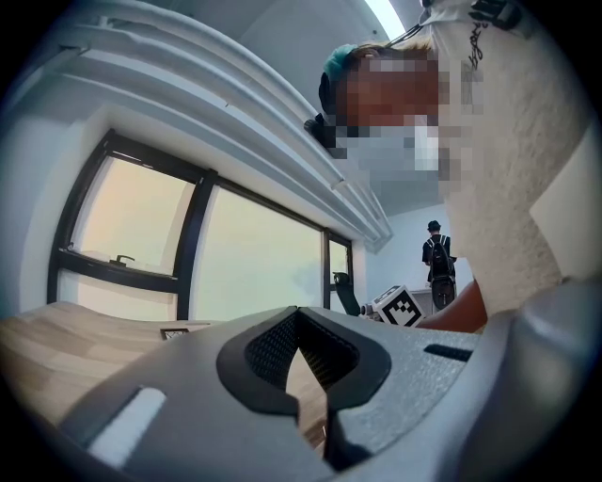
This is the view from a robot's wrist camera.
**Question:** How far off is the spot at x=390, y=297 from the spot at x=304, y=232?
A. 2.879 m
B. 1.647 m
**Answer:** B

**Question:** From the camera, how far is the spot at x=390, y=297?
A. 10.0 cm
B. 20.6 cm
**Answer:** B

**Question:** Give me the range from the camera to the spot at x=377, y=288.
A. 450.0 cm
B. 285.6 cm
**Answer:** B

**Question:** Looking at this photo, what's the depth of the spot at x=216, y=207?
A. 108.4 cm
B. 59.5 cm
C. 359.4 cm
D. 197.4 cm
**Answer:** A

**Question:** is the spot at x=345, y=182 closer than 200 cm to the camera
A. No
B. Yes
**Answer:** B

